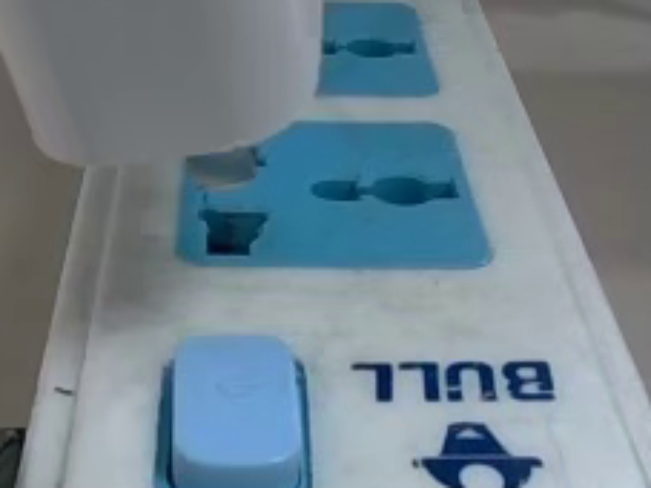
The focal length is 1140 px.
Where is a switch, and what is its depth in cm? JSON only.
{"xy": [233, 423], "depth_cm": 9.3}
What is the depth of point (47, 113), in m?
0.086
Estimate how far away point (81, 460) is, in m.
0.094
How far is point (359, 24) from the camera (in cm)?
17.2
